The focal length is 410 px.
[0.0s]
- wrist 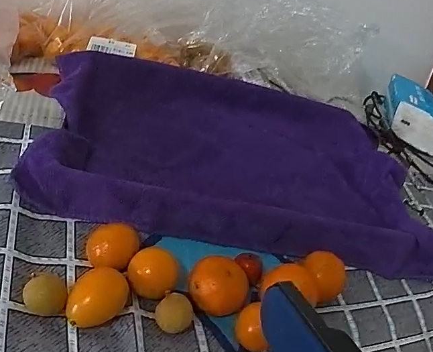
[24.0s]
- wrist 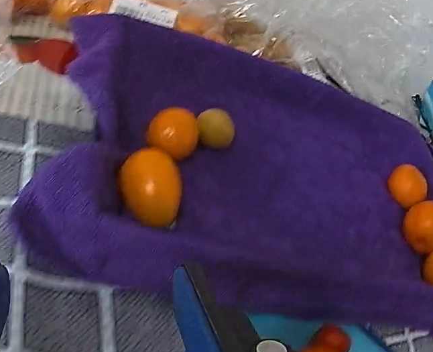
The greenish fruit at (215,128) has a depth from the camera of 27.0cm.
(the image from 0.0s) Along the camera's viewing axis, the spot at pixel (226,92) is 45.7cm out.
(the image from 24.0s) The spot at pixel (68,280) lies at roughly 17.8cm from the camera.
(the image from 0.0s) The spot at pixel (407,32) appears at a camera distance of 65.7cm.
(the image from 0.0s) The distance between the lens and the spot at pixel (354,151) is 46.3cm.
